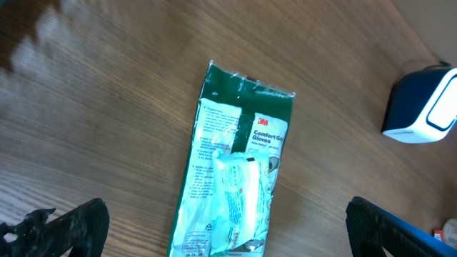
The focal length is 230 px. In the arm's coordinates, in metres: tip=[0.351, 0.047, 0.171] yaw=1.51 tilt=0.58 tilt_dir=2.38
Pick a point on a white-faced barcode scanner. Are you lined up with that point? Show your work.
White-faced barcode scanner: pixel (421, 113)
Where the gripper would land: (164, 154)
Offset right in the image ≈ 0.377 m
Offset up in the image ≈ 0.057 m
Image right, in the arm's axes = (cos(yaw), sin(yaw)) = (cos(1.51), sin(1.51)) = (0.061, 0.998)
Image up, in the arm's axes = (-sin(yaw), cos(yaw)) = (-0.998, 0.061)
Move = offset right × image right + offset up × image up = 0.377 × (0.061, 0.998) + 0.057 × (-0.998, 0.061) = (-0.034, 0.380) m
Target = tip + move = (0.351, 0.047) + (-0.034, 0.380) = (0.317, 0.427) m
Length of the move = √((-0.034)² + 0.380²) = 0.382 m
Lined up (within 0.02 m)? 0.382 ≥ 0.02, so no
